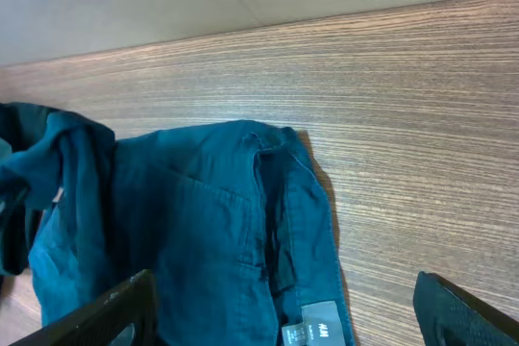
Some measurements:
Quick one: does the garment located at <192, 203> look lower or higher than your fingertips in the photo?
Higher.

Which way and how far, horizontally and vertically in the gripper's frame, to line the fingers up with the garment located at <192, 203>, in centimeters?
10.2 cm left / 8.7 cm down.

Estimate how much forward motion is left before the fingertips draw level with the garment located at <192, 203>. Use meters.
0.198 m.

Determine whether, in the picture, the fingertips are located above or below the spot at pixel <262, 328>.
Above.

